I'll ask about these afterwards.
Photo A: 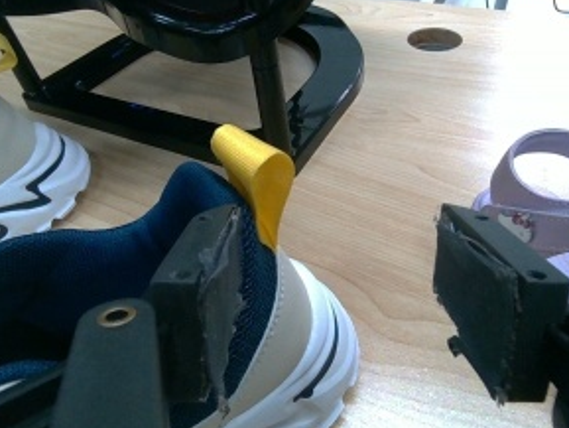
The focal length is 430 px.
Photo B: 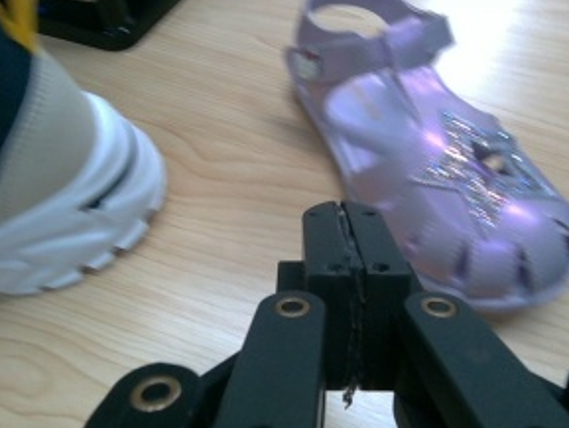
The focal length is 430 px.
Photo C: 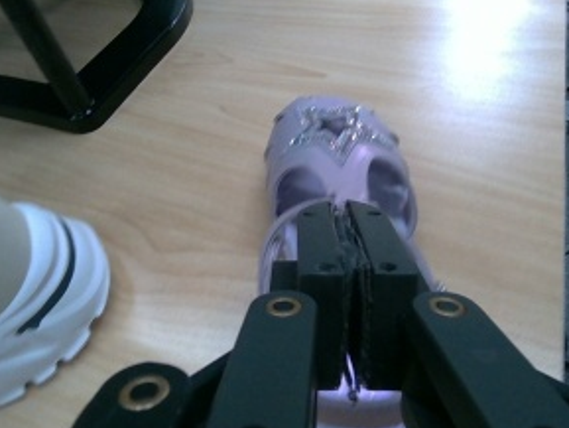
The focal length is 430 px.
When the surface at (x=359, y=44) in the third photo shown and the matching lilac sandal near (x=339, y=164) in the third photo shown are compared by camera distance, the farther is the surface at (x=359, y=44) in the third photo shown.
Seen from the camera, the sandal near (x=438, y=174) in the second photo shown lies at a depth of 15.6 centimeters.
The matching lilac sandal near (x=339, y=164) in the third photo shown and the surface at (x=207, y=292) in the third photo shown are 8.7 centimeters apart.
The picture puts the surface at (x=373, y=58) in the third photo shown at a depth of 30.2 centimeters.
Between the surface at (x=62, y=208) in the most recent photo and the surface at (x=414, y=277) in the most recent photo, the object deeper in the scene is the surface at (x=62, y=208) in the most recent photo.
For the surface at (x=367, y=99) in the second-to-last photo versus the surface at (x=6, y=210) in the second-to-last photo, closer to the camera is the surface at (x=6, y=210) in the second-to-last photo.
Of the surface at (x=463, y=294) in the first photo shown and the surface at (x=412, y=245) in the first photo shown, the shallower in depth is the surface at (x=463, y=294) in the first photo shown.
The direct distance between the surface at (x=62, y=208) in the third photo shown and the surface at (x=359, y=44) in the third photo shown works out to 22.8 centimeters.
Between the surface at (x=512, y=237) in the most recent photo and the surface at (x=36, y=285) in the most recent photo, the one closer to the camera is the surface at (x=36, y=285) in the most recent photo.
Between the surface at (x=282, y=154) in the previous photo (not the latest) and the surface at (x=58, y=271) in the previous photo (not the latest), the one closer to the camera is the surface at (x=58, y=271) in the previous photo (not the latest).
